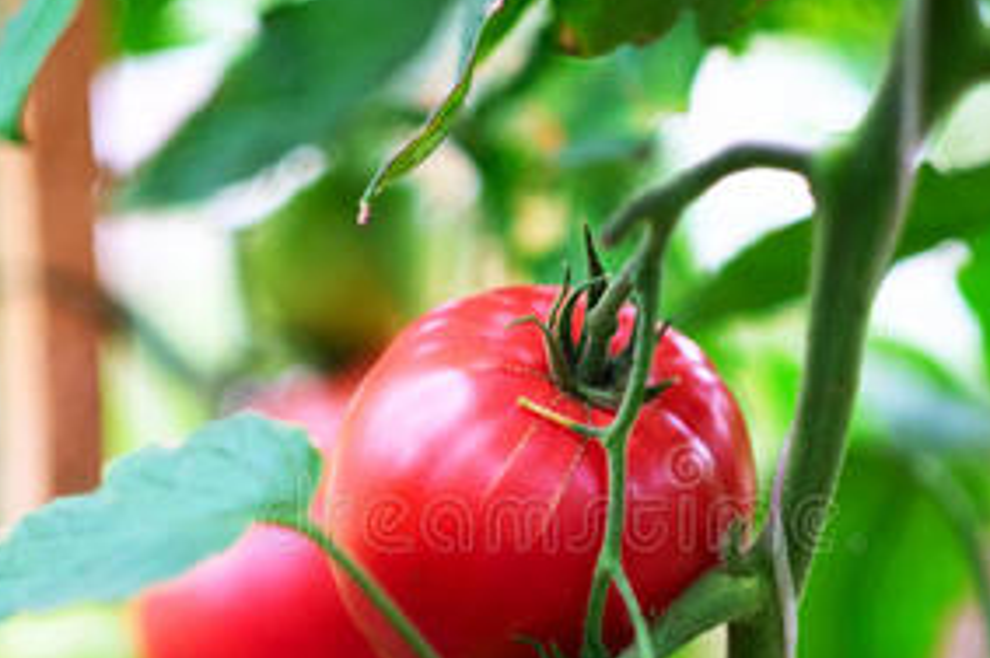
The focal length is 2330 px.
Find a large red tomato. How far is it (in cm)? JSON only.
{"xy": [522, 488], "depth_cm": 38.2}
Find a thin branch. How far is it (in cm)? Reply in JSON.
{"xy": [620, 456], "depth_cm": 35.9}
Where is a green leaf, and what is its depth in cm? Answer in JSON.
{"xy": [921, 232], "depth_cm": 47.1}
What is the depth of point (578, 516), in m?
0.382
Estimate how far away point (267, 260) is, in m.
0.692
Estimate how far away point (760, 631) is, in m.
0.396
